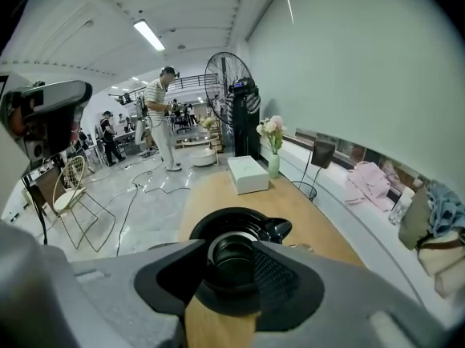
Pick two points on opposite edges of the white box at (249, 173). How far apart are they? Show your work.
True span: about 15.2 cm
Endpoints: (231, 176), (266, 171)
Span in pixels = sqrt((266 - 231)^2 + (176 - 171)^2) = 35 px
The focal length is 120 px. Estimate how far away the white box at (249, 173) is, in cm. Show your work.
Depth = focal length * true span / span in pixels = 120 * 15.2 / 35 = 52.1 cm
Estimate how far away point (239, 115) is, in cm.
160.5
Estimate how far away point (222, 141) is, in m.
2.731
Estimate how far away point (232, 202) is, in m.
0.480
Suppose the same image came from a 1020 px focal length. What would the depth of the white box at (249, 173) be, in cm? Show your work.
Depth = focal length * true span / span in pixels = 1020 * 15.2 / 35 = 443.0 cm
